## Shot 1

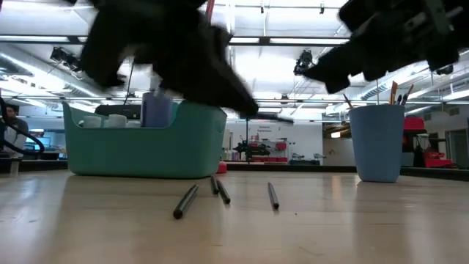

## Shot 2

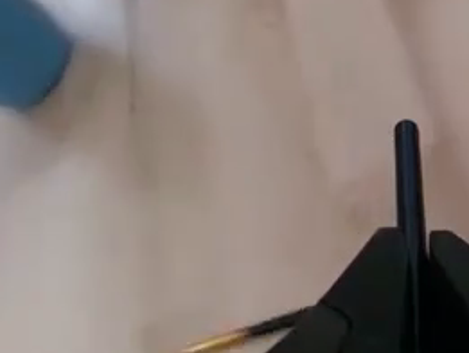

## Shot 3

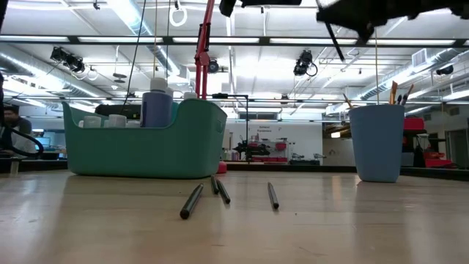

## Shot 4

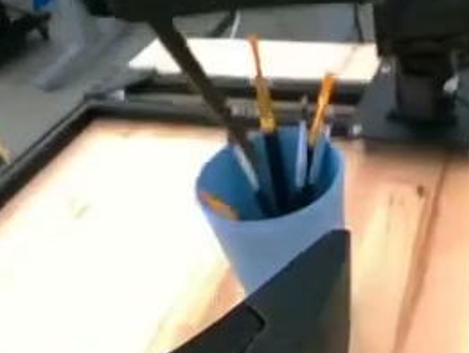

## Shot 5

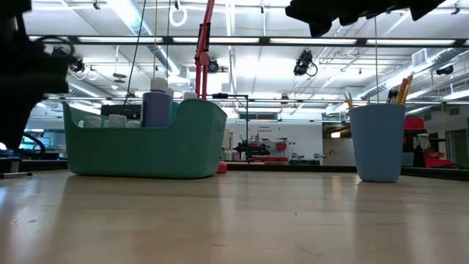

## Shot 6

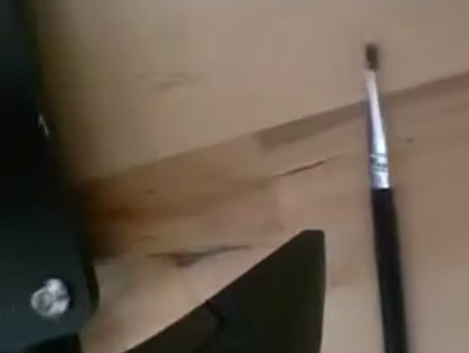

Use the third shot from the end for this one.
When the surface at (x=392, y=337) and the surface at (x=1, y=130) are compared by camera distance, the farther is the surface at (x=1, y=130).
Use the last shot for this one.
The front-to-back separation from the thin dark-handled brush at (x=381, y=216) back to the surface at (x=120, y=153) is 2.8cm.
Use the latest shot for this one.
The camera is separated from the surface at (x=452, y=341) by 14.6cm.
